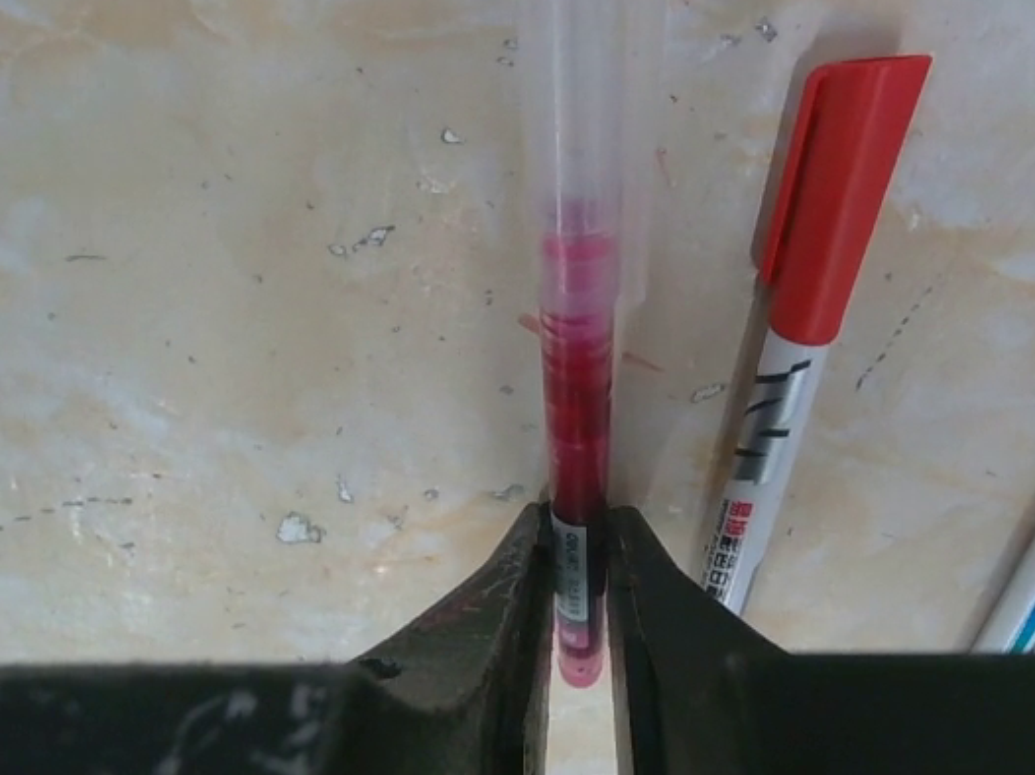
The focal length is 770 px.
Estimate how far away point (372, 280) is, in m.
0.12
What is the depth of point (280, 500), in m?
0.15
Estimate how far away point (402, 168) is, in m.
0.11
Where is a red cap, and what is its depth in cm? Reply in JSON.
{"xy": [856, 107], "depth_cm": 10.0}
